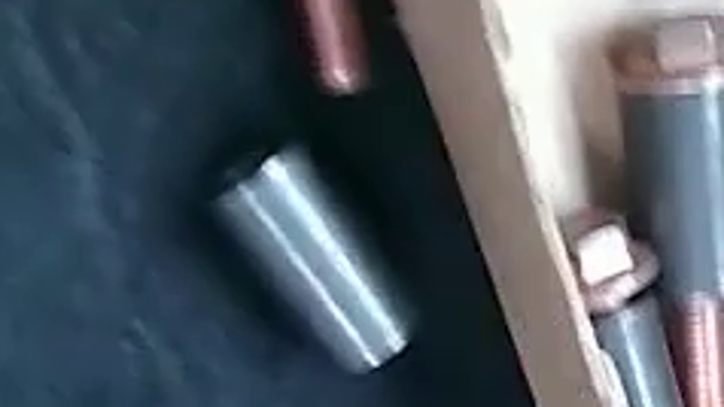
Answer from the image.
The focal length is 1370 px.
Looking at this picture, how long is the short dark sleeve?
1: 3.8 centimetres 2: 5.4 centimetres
1
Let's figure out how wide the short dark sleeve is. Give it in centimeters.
1.6 centimetres
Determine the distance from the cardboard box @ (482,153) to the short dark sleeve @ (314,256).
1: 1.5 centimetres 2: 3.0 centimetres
2
